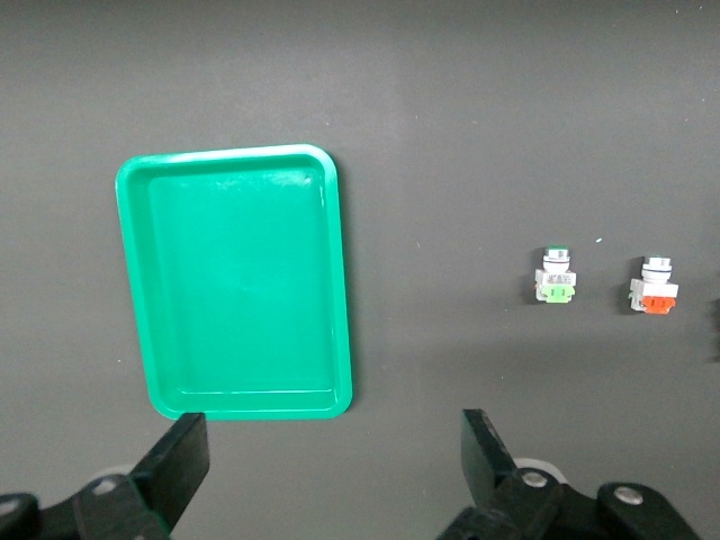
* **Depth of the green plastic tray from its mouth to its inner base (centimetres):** 2.7 cm
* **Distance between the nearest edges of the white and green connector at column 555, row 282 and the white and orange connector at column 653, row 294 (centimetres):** 7.0 cm
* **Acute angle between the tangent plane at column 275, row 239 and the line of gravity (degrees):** 90°
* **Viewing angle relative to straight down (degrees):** 12°
